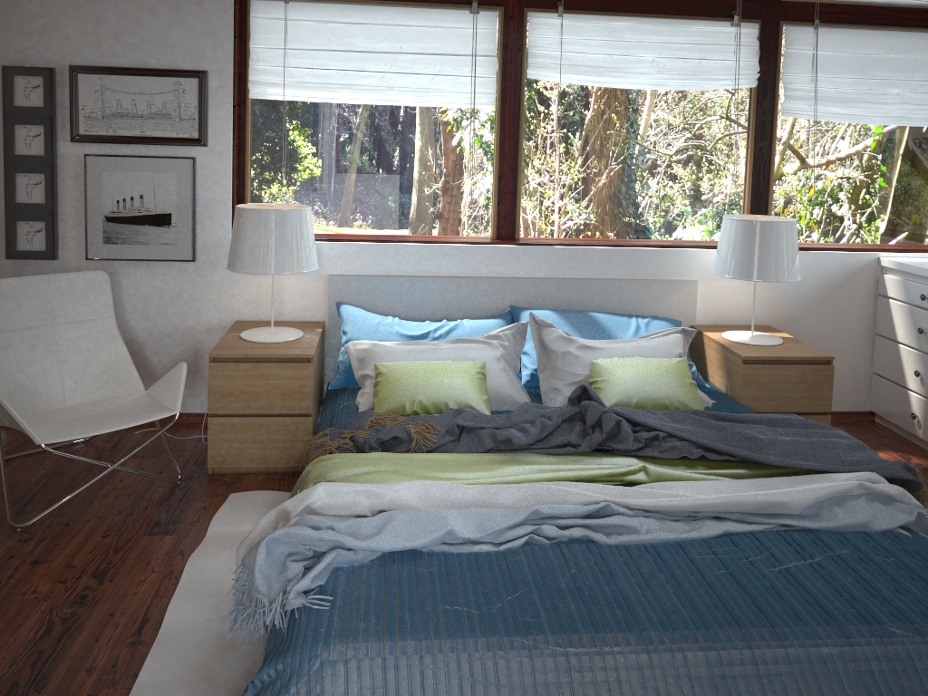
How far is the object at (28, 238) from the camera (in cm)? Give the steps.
Endpoints: (5, 235), (57, 235)
Actual span ≈ 24.4 cm
Span in the image = 57 − 5 = 52 px
Focal length ≈ 790 px
Distance from the camera = focal length × actual span / span in the image = 790 × 24.4 / 52 = 370.7 cm
